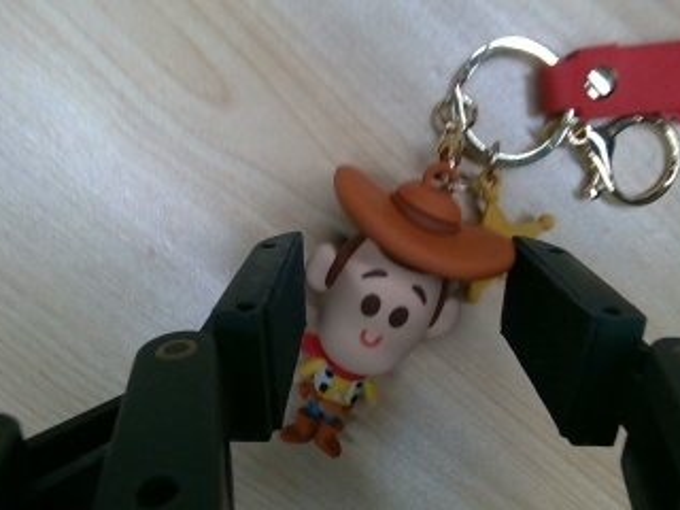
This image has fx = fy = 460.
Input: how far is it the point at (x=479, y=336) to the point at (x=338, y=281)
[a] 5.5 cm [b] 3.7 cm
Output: a
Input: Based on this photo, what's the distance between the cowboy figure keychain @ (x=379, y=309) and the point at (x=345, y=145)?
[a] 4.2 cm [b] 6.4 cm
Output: a
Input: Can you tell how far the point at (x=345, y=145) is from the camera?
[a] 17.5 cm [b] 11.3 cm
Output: b
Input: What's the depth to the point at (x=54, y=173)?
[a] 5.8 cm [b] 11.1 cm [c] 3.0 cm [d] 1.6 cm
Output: b
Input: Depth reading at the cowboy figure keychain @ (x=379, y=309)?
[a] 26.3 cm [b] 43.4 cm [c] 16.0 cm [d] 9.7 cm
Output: d
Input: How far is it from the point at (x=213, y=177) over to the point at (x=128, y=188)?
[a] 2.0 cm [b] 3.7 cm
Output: a
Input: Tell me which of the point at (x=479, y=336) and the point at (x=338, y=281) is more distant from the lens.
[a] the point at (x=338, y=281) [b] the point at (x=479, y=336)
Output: b
